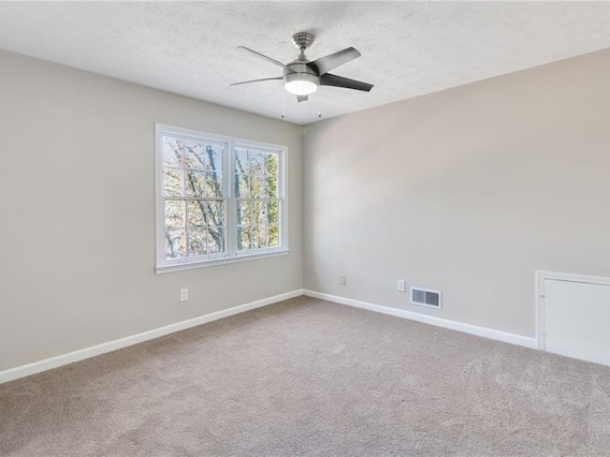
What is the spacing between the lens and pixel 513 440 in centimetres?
190

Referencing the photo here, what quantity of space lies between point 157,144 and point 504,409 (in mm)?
3665

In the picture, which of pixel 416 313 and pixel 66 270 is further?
pixel 416 313

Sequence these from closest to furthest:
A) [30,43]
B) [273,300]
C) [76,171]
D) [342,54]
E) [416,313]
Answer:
[342,54] → [30,43] → [76,171] → [416,313] → [273,300]

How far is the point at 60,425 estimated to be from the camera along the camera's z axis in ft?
6.77

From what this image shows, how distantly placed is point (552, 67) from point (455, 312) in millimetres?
2465

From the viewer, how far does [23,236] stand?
8.74 ft

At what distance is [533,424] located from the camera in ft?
6.67

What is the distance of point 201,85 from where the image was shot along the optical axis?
3338 millimetres

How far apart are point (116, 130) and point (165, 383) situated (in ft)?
7.50

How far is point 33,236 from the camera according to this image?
107 inches

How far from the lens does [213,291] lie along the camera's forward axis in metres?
3.97

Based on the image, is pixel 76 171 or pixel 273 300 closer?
pixel 76 171

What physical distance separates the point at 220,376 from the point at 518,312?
109 inches

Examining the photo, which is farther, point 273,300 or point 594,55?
point 273,300

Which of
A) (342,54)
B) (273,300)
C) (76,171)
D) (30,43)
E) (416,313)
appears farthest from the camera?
(273,300)

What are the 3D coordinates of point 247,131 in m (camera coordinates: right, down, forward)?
(-0.73, -1.23, 4.29)

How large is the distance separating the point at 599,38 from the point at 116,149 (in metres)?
4.07

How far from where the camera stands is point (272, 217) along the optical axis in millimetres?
4742

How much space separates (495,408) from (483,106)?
2.68m

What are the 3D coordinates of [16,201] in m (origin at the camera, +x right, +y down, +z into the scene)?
(-2.24, -0.21, 2.63)

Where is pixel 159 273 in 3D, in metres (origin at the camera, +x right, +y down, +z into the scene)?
(-1.50, 0.46, 3.48)

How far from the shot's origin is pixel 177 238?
3.69 m
